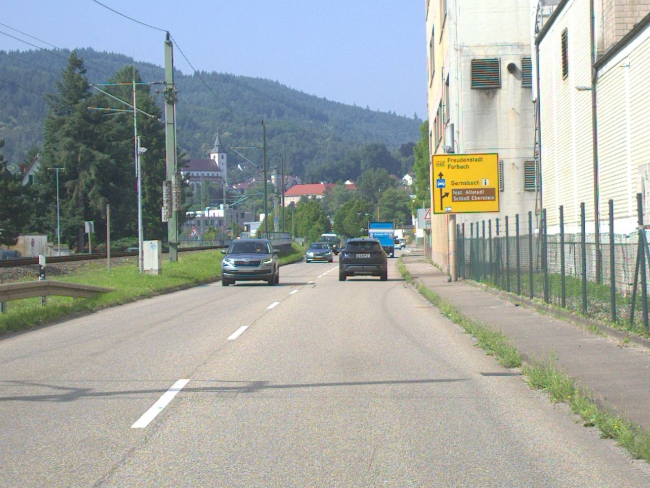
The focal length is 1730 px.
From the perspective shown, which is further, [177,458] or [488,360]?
[488,360]

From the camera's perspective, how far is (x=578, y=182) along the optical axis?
46213mm

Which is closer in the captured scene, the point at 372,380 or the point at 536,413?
the point at 536,413

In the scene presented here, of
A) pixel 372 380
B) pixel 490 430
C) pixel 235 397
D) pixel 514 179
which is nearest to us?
pixel 490 430

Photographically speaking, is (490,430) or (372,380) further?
(372,380)

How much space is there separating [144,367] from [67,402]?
4.33 meters

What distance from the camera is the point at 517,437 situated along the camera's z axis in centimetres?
1356

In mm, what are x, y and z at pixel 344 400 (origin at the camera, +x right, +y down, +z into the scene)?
(182, 1468, 16364)

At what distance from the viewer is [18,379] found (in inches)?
752

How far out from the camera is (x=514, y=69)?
63.0m

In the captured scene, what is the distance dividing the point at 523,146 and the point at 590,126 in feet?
66.7

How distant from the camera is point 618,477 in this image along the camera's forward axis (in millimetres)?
11279

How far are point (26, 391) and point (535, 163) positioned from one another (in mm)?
46678

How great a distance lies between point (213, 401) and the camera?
16.3m

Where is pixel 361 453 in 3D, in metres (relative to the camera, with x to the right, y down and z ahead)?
(0.27, 1.50, 12.50)

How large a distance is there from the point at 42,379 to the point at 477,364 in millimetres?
5321

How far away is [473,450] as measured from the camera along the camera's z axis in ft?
41.7

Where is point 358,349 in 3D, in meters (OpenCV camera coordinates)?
(0.47, 1.45, 24.03)

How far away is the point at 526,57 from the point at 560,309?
3214 cm

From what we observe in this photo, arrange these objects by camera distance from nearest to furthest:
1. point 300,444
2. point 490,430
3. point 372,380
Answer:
point 300,444
point 490,430
point 372,380

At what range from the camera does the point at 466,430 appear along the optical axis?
14.1m

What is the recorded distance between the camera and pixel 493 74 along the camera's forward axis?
207ft

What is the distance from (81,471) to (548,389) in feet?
23.7
